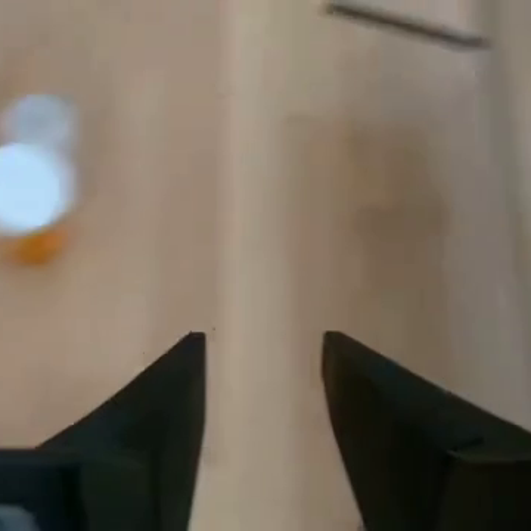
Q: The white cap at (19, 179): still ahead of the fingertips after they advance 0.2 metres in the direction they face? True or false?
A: false
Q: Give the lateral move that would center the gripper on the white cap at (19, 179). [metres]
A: left 0.104 metres
